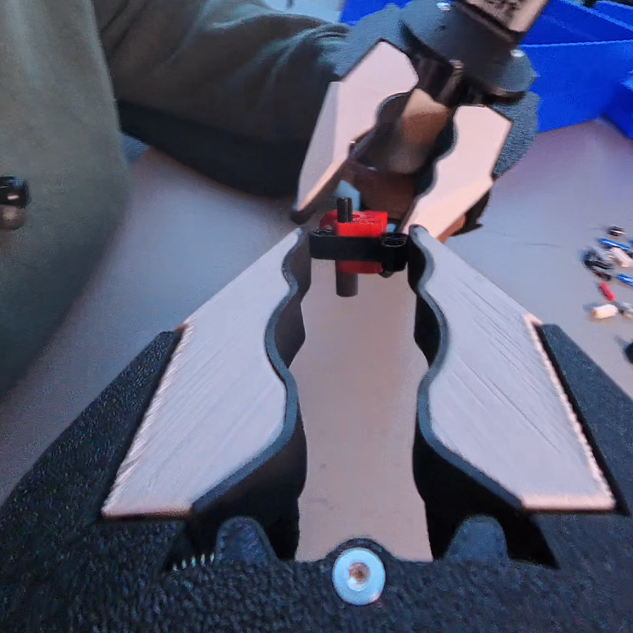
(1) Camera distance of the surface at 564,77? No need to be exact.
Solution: Approx. 41cm.
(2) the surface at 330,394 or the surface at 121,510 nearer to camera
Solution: The surface at 121,510.
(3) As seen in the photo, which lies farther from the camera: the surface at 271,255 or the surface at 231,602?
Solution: The surface at 271,255.
